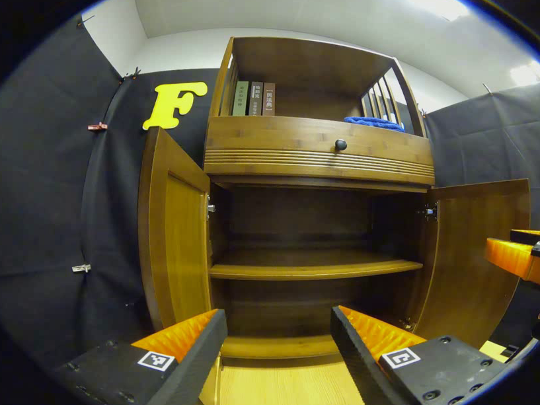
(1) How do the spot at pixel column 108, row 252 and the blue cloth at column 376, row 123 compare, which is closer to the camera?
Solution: Comparing the spot at pixel column 108, row 252 with the blue cloth at column 376, row 123, the nearer to the camera is the blue cloth at column 376, row 123.
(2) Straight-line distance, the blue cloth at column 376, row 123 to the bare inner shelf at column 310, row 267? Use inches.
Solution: In the real scene, the blue cloth at column 376, row 123 and the bare inner shelf at column 310, row 267 are separated by 19.3 inches, point to point.
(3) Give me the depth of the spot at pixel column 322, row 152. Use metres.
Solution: From the lens, the spot at pixel column 322, row 152 is about 0.434 metres away.
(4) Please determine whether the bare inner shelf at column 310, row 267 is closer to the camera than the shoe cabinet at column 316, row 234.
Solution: Yep
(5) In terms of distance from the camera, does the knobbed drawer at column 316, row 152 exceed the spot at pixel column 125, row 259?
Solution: Nope
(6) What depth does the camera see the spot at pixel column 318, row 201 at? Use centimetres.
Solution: The spot at pixel column 318, row 201 is at a depth of 80.2 centimetres.
